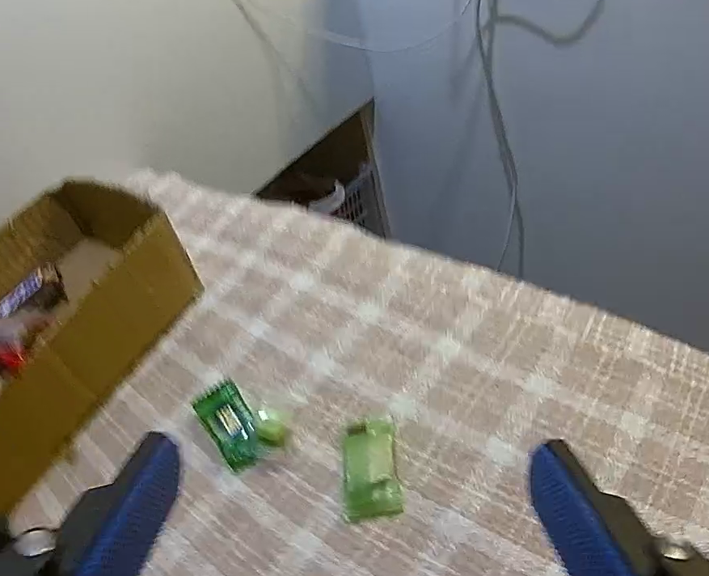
From the viewpoint of this photo, point column 464, row 557 is 0.17 m away.
The straight-line distance between point column 565, row 513 and point column 305, row 79 is 0.63 m.
Point column 305, row 79 lies at roughly 0.61 m from the camera.
